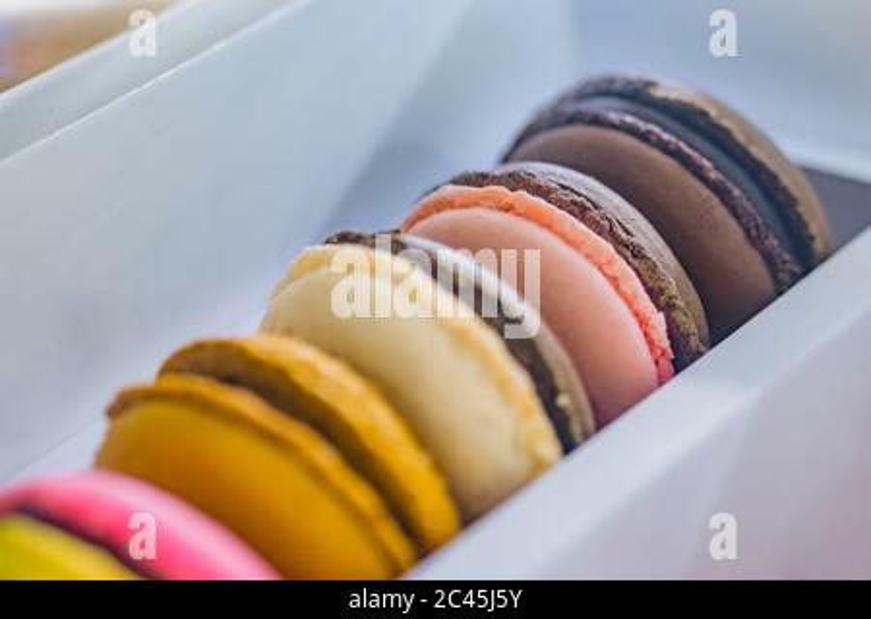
Q: The macaron shell at pixel <256, 478> nearer to the lens than the point at <486, 74>?
A: Yes
Q: Find the distance between the pastel colored dessert at pixel <691, 184> and the macaron shell at pixel <256, 478>. Answer in centimeters.
A: 9.4
Q: Between the point at <119, 440> and the pastel colored dessert at pixel <691, 184>, which is nearer the lens?
A: point at <119, 440>
Q: Distance between the point at <119, 440> and the point at <486, 74> please
Answer in centimeters.
A: 13.7
Q: I'd like the distance from the camera to the point at <637, 347>. Answer in centimeters.
A: 32.0
Q: Say the depth of the point at <678, 291>. Answer in centimeters.
A: 33.3
